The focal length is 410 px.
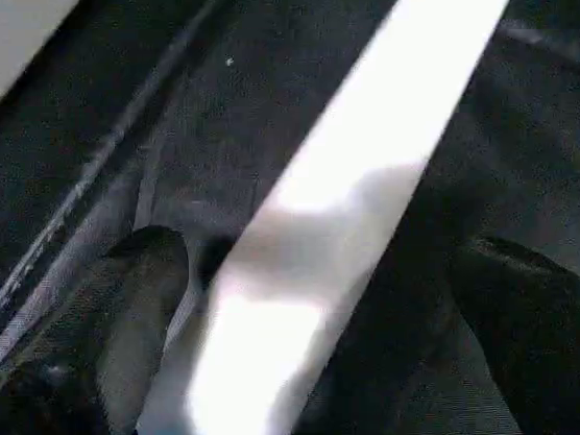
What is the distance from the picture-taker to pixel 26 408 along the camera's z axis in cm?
5.7

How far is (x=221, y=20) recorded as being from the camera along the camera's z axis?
176mm

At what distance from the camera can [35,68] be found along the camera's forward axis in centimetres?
17.0

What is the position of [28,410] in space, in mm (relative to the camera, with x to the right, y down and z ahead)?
(-36, 26, 57)

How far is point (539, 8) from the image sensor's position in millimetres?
177

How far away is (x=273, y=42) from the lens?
0.173m

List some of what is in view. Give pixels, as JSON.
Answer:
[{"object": "white leg", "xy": [344, 170]}]

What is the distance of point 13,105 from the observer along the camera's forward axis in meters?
0.166

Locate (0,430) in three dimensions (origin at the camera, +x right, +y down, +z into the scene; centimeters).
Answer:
(-3.7, 2.8, 5.4)

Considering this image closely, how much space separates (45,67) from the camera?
0.559ft

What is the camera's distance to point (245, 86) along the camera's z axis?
6.63 inches
